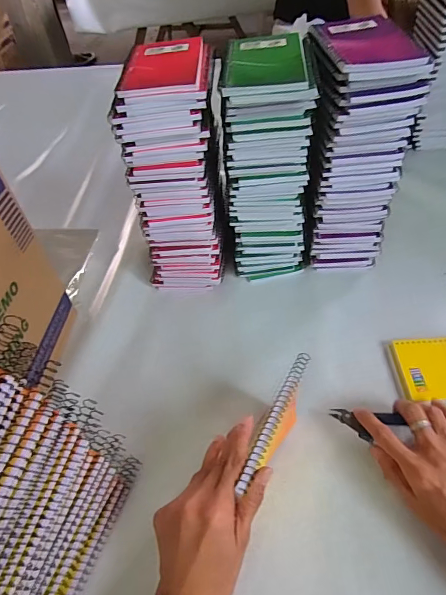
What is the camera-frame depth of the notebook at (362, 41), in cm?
41.1
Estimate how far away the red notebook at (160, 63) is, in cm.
42.5
